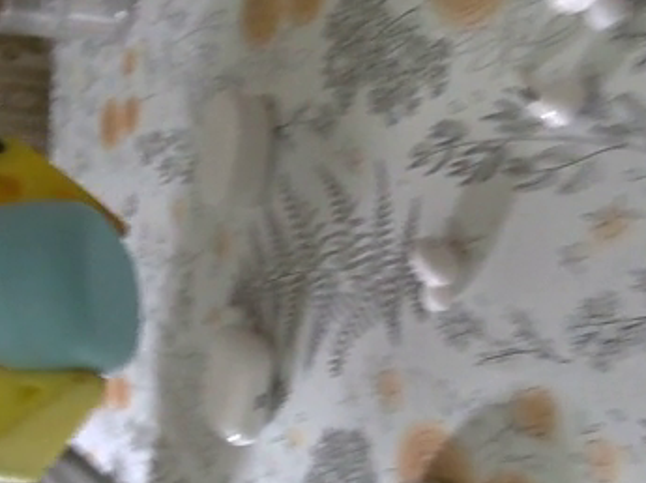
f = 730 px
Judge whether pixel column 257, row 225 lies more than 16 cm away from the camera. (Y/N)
Y
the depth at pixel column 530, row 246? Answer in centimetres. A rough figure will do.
25 cm
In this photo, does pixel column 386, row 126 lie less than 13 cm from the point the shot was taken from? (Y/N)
N
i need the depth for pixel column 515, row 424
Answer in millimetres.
257 mm
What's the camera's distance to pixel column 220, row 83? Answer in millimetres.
427 mm
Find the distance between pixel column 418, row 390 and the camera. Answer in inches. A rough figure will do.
12 in
